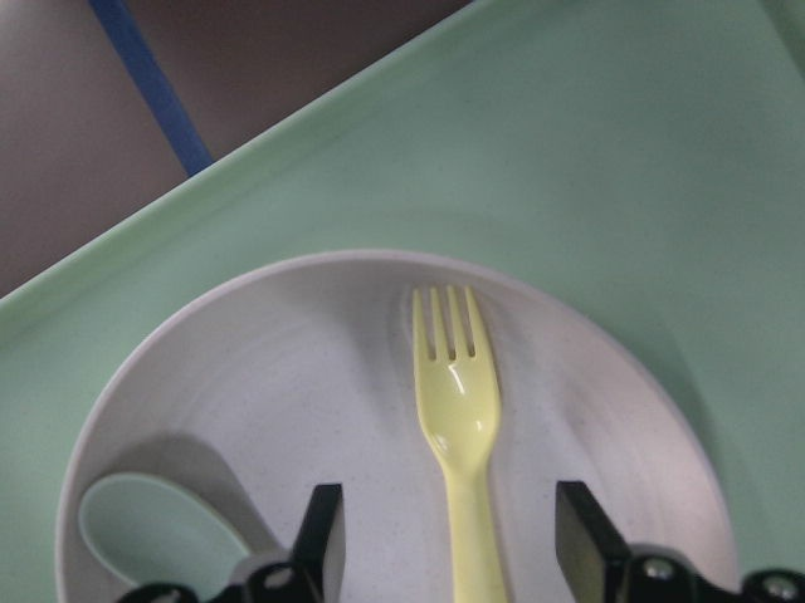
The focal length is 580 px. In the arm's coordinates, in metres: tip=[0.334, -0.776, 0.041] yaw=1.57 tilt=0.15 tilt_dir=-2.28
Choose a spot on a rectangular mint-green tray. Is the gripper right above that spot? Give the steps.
Rectangular mint-green tray: at (601, 151)
Going straight down, the gripper lands at: (451, 494)
Error right in the image ~ 0.049 m
Error up in the image ~ 0.103 m
Image right, in the arm's axes = (cos(yaw), sin(yaw)) = (cos(1.57), sin(1.57)) = (0.001, 1.000)
Image up, in the arm's axes = (-sin(yaw), cos(yaw)) = (-1.000, 0.001)
Move = error right * image right + error up * image up = 0.049 * (0.001, 1.000) + 0.103 * (-1.000, 0.001) = (-0.103, 0.049) m
New position = tip + move = (0.334, -0.776) + (-0.103, 0.049) = (0.231, -0.727) m
Distance to move = sqrt((-0.103)**2 + 0.049**2) = 0.114 m
Lined up (within 0.02 m)? 0.114 >= 0.02, so no
